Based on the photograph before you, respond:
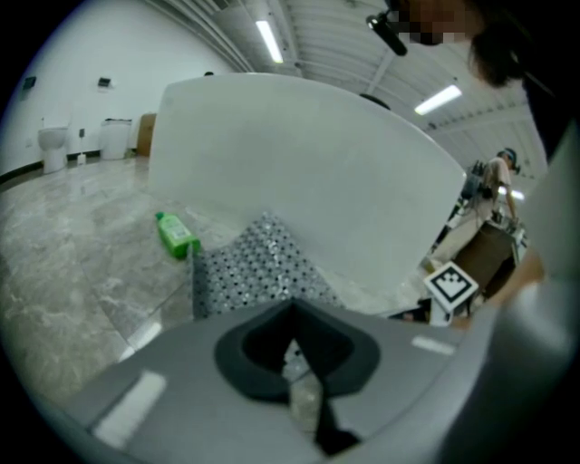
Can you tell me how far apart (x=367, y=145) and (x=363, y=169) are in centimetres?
7.0

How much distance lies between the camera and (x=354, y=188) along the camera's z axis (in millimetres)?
374

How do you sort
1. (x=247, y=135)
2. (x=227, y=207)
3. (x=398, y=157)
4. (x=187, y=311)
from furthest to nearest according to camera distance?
1. (x=227, y=207)
2. (x=247, y=135)
3. (x=398, y=157)
4. (x=187, y=311)

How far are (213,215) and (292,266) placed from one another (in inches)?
15.86

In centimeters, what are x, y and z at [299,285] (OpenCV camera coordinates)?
(1.5, 10.9, 27.1)

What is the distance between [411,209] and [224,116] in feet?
2.296

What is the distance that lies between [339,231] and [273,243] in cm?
22.4

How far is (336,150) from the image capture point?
0.346 meters

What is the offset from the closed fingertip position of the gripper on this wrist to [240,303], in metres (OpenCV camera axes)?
(-0.114, 0.092, 0.145)

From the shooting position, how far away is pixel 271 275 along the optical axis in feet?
0.950

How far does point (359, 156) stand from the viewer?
338 mm

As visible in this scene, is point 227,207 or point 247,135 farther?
point 227,207

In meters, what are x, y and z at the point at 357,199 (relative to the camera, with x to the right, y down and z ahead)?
(0.198, -0.101, 0.384)

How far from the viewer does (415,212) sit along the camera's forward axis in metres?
0.355

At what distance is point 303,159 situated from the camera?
37.3cm

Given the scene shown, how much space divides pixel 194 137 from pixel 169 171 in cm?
21.3

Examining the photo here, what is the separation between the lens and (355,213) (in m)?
0.400

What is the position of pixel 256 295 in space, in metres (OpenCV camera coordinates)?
(-0.073, 0.131, 0.265)

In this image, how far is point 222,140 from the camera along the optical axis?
0.388 meters

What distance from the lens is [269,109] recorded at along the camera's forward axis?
1.080 feet

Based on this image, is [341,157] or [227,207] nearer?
[341,157]

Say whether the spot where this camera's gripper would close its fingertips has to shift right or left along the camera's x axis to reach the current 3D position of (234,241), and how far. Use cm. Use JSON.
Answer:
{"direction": "left", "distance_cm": 18.2}

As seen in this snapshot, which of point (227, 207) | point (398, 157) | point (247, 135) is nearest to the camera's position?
point (398, 157)

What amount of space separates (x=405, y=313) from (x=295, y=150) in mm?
449

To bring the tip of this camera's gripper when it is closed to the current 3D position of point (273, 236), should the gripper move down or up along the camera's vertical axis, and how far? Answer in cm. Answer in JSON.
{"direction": "up", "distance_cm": 4.4}

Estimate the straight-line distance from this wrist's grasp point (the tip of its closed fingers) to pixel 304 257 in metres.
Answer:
0.227
